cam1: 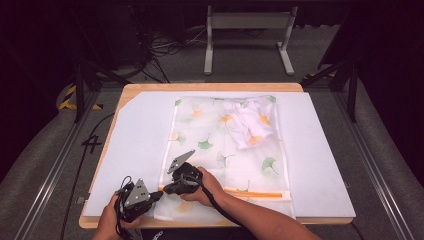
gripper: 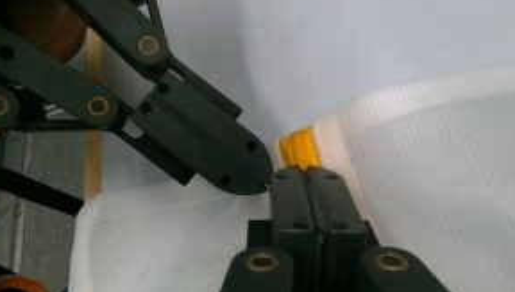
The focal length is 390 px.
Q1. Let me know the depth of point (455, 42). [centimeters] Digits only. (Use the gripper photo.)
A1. 12.8

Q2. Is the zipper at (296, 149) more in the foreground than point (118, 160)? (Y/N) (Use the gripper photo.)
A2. Y

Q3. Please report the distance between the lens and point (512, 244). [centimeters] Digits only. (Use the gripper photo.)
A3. 9.1

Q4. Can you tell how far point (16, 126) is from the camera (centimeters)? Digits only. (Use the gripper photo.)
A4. 9.4

